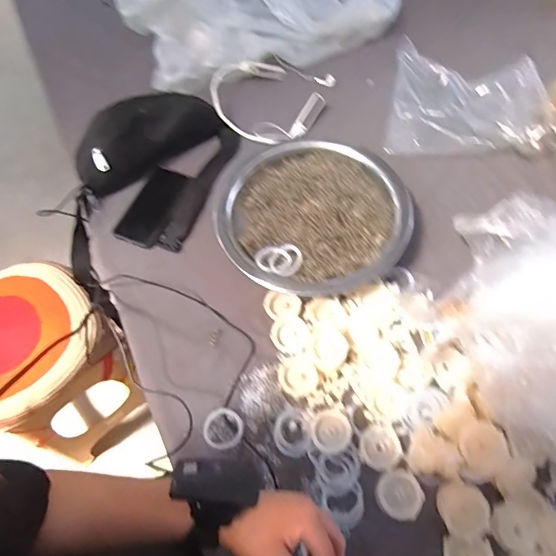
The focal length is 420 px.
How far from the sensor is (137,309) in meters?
0.671

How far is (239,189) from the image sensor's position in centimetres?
72.3

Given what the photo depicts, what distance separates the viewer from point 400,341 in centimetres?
65.1

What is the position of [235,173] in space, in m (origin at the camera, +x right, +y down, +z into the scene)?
(-0.075, -0.184, 0.748)

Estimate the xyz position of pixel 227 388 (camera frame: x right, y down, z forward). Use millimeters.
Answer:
(-74, 162, 619)

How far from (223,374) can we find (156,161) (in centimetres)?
41.5

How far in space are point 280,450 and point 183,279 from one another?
0.308 metres

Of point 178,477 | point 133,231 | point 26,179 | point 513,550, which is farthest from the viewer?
point 26,179

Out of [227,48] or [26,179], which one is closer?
[227,48]

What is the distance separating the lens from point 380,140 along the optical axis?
32.93 inches

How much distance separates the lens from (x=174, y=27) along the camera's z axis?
904mm

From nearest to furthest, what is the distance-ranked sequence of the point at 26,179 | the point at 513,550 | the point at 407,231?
the point at 513,550
the point at 407,231
the point at 26,179

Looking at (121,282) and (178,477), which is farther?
(121,282)

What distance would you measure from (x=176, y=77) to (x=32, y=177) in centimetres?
116.9

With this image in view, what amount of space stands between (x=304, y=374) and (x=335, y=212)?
0.265 m

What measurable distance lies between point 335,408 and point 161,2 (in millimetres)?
867

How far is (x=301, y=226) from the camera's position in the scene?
0.692 m

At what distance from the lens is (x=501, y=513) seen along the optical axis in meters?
0.540

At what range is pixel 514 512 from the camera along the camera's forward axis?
53.8cm

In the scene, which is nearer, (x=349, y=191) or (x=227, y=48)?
(x=349, y=191)

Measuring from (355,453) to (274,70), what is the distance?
2.518ft

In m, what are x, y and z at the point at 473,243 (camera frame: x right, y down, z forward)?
(0.294, -0.052, 0.640)

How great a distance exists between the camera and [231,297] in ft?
2.229
